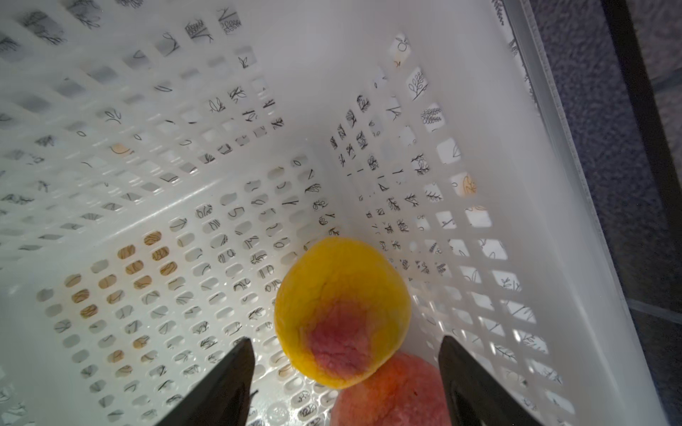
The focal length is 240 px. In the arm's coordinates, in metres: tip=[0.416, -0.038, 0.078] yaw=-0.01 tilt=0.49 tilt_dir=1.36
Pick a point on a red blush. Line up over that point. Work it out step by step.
Red blush: pixel (341, 310)
Spot straight below the gripper: (345, 349)
Error right in the picture: about -0.002 m
Error up in the picture: about 0.015 m
Picture right, in the arm's axes = (cos(yaw), sin(yaw)) = (cos(-0.01), sin(-0.01)) = (1.000, -0.010)
Picture up, in the arm's axes = (-sin(yaw), cos(yaw)) = (0.010, 1.000)
Move = error right * picture right + error up * picture up = -0.002 * (1.000, -0.010) + 0.015 * (0.010, 1.000) = (-0.002, 0.015) m
New position = tip + move = (0.416, -0.038) + (-0.002, 0.015) = (0.414, -0.023) m
Distance to move = sqrt((-0.002)^2 + 0.015^2) = 0.015 m
Lined up before the move (within 0.02 m)? 0.015 < 0.02, so yes
